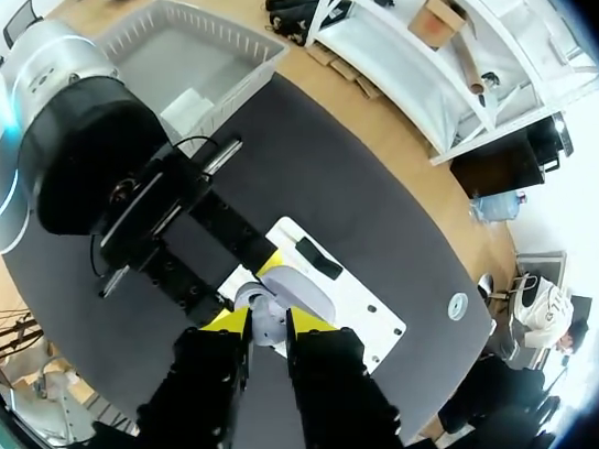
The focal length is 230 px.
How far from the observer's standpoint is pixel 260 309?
0.387ft

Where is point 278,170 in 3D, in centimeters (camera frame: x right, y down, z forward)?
(-3.0, -7.9, 33.1)

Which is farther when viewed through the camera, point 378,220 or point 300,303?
point 378,220

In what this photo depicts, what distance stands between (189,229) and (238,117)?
7.26 inches

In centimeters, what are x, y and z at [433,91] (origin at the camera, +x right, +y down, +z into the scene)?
(96.4, -92.0, 124.2)

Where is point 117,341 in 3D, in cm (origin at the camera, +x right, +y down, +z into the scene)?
(-27.9, 18.6, 24.5)

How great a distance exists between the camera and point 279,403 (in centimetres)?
30.1

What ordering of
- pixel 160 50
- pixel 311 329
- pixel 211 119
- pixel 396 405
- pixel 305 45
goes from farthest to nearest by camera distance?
pixel 305 45, pixel 396 405, pixel 160 50, pixel 211 119, pixel 311 329

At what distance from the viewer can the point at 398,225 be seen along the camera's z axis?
0.376 meters

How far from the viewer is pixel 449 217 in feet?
4.465

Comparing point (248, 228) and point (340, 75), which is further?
point (340, 75)

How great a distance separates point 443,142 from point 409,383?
137.5cm

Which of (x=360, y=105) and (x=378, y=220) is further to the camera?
(x=360, y=105)

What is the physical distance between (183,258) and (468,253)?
5.972 ft

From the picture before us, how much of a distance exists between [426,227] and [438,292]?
13.5 cm

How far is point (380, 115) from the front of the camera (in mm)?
1280

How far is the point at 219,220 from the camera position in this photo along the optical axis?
0.414 feet

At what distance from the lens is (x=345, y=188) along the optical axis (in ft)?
1.165

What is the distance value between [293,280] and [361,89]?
1504mm

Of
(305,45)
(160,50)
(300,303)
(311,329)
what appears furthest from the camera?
(305,45)

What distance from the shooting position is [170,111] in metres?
0.297

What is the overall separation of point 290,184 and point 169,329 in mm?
279

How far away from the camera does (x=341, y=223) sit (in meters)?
0.348
